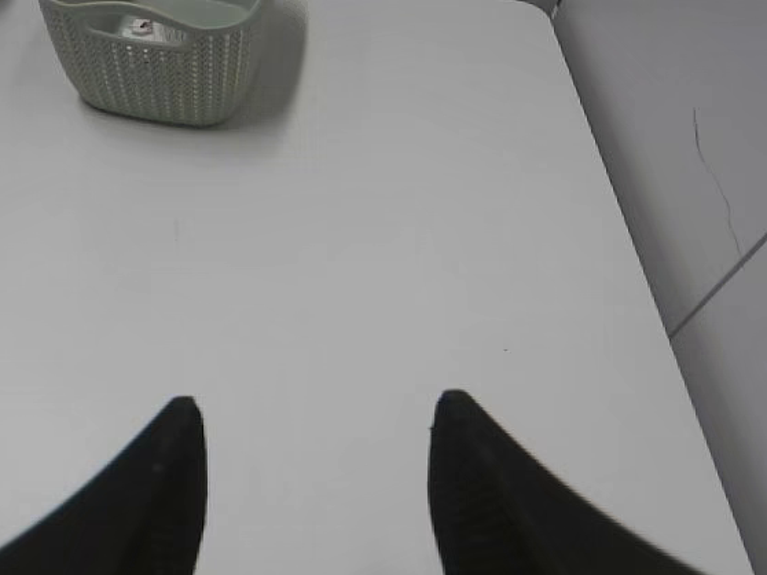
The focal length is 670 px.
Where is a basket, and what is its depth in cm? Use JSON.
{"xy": [172, 59], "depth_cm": 44.3}
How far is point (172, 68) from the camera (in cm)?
44.8
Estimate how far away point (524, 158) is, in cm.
52.5
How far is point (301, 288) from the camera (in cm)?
42.1
